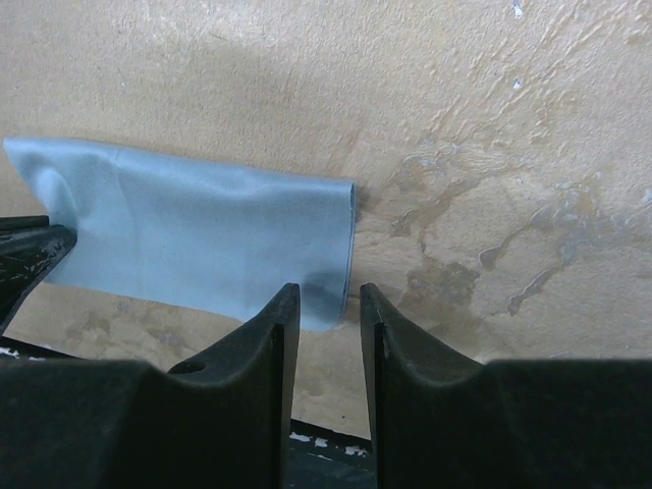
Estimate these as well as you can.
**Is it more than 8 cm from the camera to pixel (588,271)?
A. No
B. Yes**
B

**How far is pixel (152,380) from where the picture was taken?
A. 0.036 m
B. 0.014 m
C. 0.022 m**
A

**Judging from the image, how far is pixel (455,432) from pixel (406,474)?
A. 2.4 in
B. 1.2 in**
B

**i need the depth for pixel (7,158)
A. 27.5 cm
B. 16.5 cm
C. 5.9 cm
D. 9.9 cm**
B

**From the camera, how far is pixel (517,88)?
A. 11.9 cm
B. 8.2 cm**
A

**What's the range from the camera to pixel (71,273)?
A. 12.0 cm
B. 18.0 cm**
B

